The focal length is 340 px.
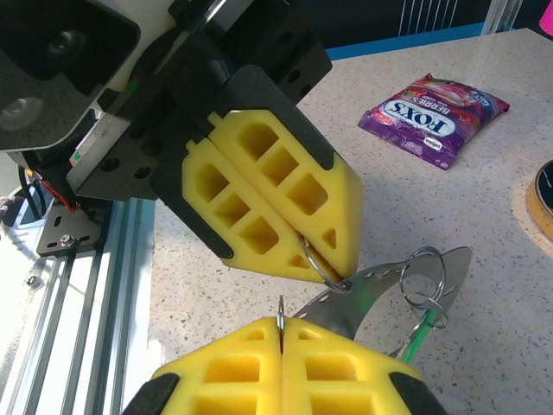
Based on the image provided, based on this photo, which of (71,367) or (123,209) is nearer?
(71,367)

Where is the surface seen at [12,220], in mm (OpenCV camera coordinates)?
(-324, 11, 409)

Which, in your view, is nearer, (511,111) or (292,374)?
(292,374)

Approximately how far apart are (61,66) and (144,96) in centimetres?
3.2

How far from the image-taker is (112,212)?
1.329 ft

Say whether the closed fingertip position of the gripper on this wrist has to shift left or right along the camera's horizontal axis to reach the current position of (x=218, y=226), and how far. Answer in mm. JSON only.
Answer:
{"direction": "left", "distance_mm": 21}

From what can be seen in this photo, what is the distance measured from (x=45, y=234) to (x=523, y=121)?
620 millimetres

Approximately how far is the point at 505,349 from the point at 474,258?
0.086 meters

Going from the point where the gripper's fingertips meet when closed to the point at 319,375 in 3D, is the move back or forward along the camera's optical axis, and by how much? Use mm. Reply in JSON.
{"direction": "back", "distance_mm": 20}

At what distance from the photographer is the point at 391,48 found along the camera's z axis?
0.664m

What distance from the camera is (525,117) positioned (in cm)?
46.2

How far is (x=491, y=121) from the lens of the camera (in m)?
0.462

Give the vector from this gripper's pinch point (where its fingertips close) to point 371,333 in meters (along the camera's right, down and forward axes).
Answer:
(0.078, 0.068, 0.190)

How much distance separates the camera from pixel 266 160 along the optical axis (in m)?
0.104

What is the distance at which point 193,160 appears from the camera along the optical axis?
108 millimetres

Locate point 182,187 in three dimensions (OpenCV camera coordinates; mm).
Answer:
(-31, -8, 111)

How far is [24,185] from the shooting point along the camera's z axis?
16.01 inches

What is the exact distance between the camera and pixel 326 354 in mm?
71

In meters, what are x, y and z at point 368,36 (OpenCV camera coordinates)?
(0.184, -0.353, 0.680)

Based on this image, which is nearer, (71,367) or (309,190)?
(309,190)

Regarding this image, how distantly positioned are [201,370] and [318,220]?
5.5cm

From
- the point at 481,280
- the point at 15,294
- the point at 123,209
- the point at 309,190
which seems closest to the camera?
the point at 309,190

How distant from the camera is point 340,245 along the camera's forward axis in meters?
0.105

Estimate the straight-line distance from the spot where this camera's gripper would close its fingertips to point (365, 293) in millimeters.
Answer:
40

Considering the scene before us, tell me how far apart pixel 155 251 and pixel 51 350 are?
0.408 feet

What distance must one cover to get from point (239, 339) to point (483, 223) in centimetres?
35.1

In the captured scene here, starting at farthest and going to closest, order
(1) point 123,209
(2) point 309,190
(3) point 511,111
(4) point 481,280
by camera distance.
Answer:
(3) point 511,111 > (1) point 123,209 > (4) point 481,280 > (2) point 309,190
